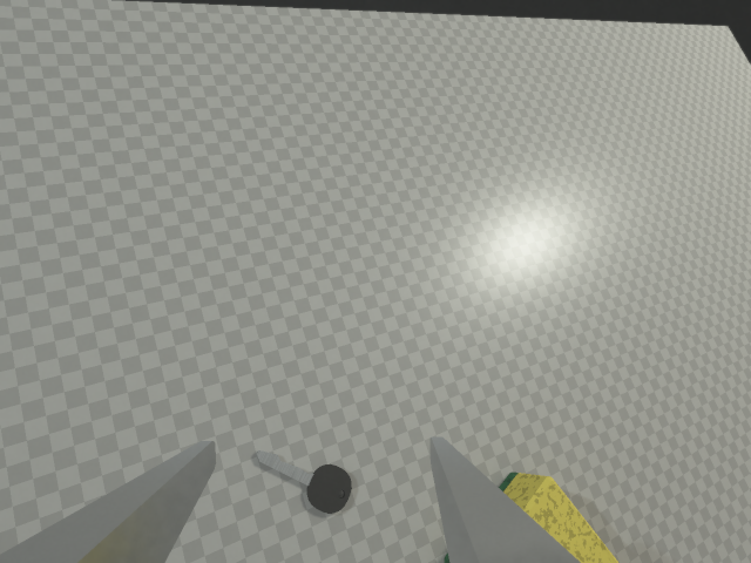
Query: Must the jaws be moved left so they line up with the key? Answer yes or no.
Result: Yes
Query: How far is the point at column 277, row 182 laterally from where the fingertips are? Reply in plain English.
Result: 1.7 in left, approximately.
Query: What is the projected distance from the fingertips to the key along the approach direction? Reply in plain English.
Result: About 3.2 in.
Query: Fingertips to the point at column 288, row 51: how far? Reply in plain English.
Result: roughly 10.6 in
